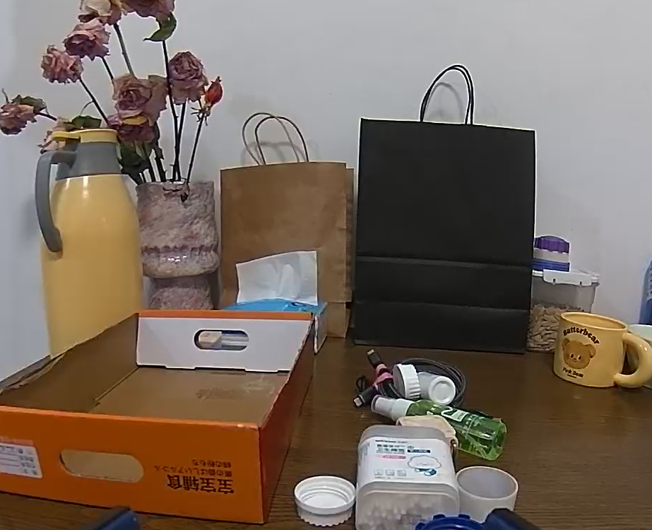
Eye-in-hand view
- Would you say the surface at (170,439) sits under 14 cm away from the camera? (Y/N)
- N
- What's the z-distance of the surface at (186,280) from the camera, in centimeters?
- 81 cm
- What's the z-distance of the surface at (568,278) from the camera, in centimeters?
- 71 cm
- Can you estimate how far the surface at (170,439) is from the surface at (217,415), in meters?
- 0.19 m
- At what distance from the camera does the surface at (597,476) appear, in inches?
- 15 in
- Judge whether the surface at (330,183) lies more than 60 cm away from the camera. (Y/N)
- Y
